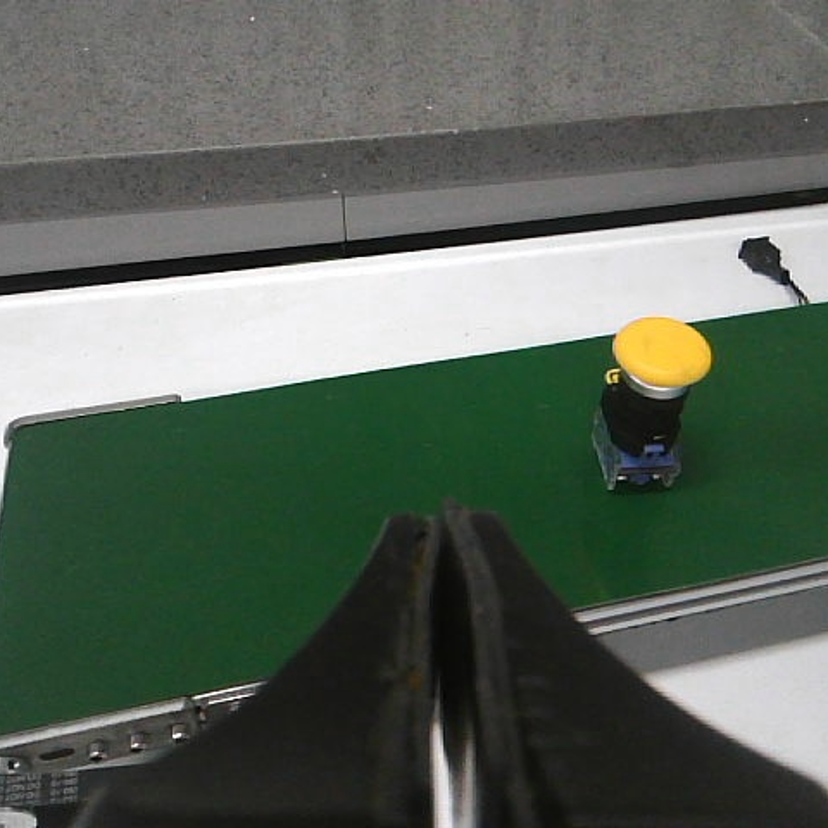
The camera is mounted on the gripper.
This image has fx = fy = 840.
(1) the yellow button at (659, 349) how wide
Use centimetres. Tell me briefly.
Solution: Maybe 3.6 centimeters.
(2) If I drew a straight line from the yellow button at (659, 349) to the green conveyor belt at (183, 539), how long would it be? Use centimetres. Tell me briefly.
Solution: It comes to 20.9 centimeters.
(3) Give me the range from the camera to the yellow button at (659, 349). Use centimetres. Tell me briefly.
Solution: Depth: 32.4 centimeters.
